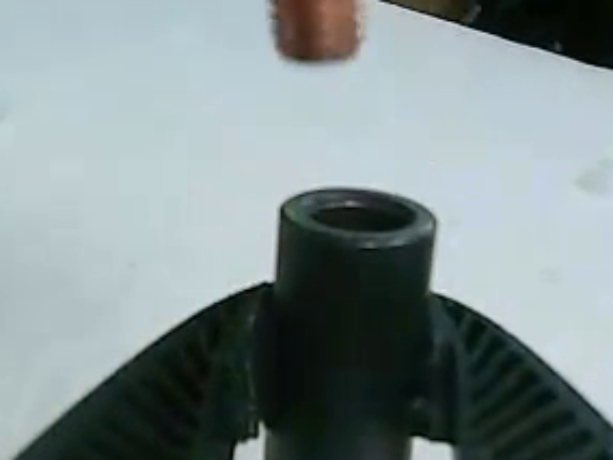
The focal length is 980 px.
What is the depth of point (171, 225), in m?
0.33
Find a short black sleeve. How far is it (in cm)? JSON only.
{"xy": [348, 353], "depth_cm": 12.2}
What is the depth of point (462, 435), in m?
0.10
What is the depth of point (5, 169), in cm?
35.7
